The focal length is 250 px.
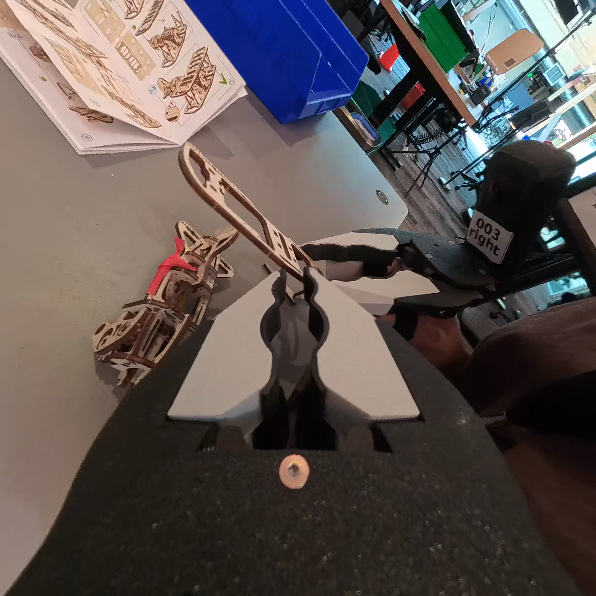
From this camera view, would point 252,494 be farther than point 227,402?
No

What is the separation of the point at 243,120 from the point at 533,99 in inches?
194.96

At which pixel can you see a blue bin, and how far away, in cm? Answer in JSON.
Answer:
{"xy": [283, 55], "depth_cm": 31.7}

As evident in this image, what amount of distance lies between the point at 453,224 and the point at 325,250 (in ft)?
10.764

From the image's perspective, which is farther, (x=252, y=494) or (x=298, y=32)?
(x=298, y=32)

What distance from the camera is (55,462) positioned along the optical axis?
128 millimetres

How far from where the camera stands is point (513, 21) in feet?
11.454

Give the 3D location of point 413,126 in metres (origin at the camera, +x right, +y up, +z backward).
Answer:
(1.366, 2.027, -2.961)

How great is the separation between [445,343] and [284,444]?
0.542 ft

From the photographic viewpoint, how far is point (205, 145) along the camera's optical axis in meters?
0.276

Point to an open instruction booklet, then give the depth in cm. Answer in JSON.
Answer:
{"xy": [129, 64], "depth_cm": 24.7}

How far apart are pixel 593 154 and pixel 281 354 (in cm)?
454.0

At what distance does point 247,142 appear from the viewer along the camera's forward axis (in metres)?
0.320

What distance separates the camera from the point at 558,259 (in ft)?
1.478

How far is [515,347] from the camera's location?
0.234 meters

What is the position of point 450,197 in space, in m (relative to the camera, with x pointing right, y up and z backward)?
(1.996, 1.314, -3.271)

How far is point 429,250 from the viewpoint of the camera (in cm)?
20.9

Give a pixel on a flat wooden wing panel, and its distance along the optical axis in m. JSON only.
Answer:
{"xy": [222, 193], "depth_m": 0.121}

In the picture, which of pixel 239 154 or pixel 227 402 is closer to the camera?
pixel 227 402

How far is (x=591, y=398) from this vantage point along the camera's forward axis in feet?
0.568
